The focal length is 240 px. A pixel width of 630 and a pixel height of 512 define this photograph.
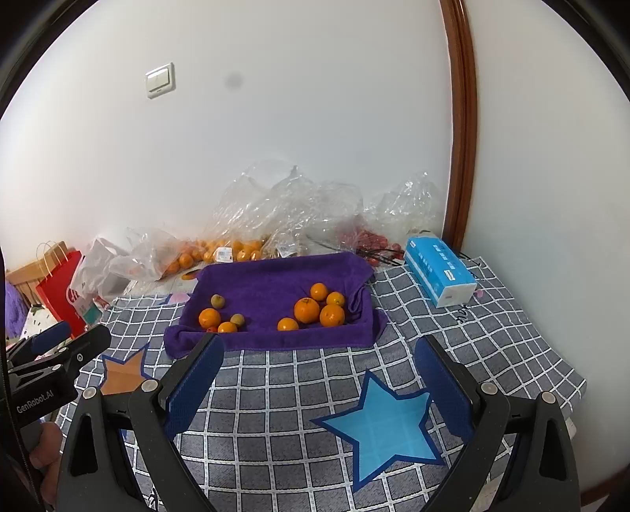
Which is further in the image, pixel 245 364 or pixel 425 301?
pixel 425 301

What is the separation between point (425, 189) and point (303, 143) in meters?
0.32

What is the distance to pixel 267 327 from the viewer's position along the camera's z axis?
0.40 meters

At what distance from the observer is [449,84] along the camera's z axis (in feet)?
1.47

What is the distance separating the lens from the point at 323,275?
1.676 ft

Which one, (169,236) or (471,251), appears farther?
(471,251)

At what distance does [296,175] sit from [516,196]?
0.54m

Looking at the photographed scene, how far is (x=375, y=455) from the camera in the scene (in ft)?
0.71

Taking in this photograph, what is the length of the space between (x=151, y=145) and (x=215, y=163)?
0.687 ft

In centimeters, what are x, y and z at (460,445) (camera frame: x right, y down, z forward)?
(17.6, 22.0, 20.4)

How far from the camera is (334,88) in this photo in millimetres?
463

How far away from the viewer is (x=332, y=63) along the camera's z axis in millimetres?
424

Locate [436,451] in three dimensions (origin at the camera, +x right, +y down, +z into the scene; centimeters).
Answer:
(14.2, 22.2, 20.7)

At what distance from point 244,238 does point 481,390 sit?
0.58 m

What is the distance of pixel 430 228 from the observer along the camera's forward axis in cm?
67.6

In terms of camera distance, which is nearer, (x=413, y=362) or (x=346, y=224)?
(x=413, y=362)

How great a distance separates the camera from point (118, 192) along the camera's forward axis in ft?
1.73

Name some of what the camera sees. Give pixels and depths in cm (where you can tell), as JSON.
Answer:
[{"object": "purple towel", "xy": [276, 284], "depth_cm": 49.5}, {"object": "red paper bag", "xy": [63, 292]}, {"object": "blue tissue pack", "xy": [439, 272], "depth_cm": 39.6}]
